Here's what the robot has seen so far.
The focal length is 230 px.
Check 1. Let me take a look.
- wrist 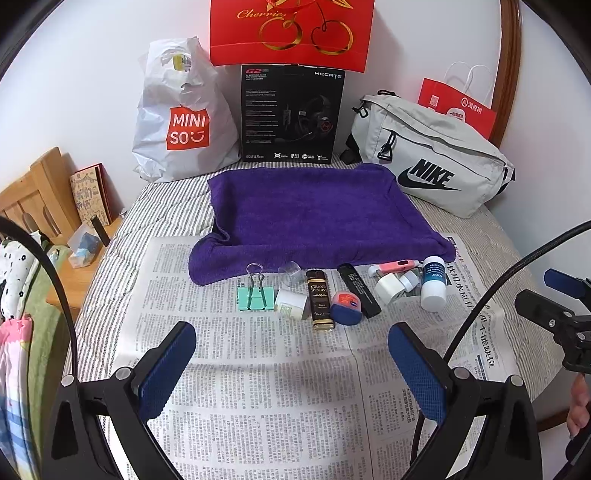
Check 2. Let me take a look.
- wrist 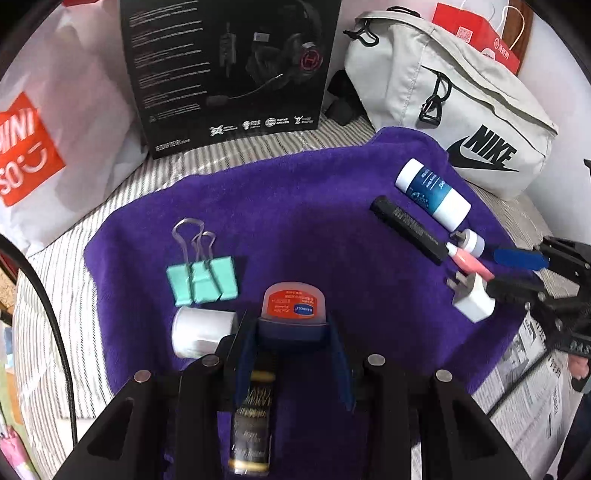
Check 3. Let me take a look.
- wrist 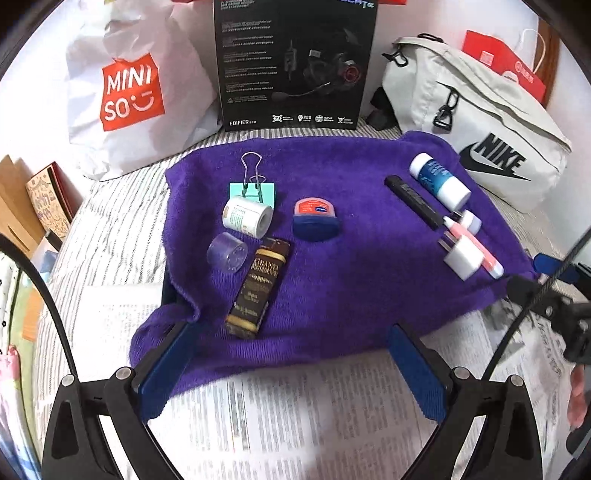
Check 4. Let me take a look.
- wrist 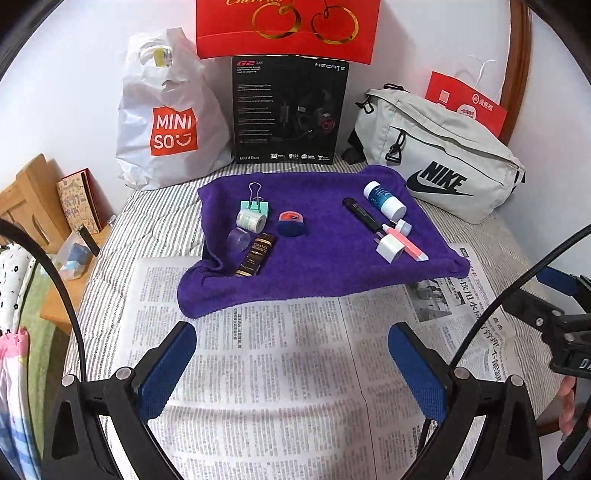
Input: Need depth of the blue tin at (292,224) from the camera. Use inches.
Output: 12.3
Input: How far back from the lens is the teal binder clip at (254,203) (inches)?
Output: 13.4
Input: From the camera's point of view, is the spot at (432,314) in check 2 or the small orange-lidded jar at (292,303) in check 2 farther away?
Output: spot at (432,314) in check 2
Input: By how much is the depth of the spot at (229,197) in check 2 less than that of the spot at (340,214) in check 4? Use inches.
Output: 7.8
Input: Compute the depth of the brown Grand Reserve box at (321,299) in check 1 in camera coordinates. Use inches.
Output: 10.2
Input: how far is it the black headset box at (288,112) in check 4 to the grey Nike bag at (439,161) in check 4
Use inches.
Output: 11.8
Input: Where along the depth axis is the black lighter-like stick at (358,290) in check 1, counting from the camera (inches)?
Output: 10.6
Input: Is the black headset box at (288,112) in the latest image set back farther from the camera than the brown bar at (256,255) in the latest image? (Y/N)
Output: Y
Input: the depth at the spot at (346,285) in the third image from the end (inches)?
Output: 6.0
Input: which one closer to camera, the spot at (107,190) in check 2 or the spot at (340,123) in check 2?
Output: spot at (107,190) in check 2
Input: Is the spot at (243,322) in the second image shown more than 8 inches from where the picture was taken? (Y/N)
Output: N
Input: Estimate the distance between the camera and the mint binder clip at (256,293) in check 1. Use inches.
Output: 10.2
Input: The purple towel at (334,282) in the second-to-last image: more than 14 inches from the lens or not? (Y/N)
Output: N
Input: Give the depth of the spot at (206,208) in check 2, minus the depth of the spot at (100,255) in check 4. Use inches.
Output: -4.8
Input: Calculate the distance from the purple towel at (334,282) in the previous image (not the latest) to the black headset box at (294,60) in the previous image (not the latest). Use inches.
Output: 11.2
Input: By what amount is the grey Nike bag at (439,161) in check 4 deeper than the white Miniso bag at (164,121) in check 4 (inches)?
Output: 2.3
